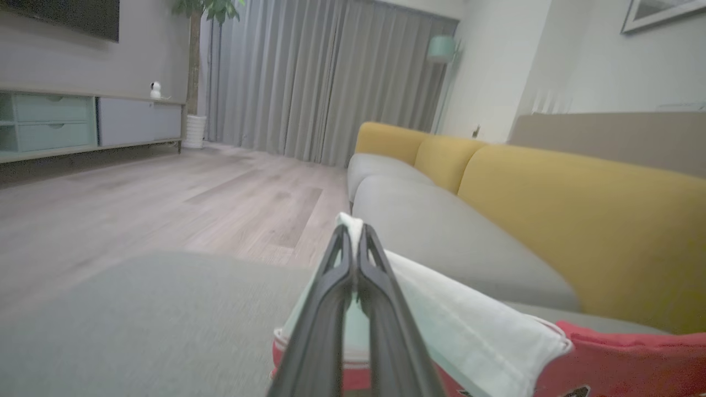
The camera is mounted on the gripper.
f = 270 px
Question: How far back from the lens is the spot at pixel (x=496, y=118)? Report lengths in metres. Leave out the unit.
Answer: 1.95

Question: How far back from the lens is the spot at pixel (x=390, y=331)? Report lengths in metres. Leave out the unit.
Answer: 0.06

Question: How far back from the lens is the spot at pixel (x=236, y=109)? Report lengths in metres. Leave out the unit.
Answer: 3.53

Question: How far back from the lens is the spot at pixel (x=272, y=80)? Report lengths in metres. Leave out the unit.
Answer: 3.42

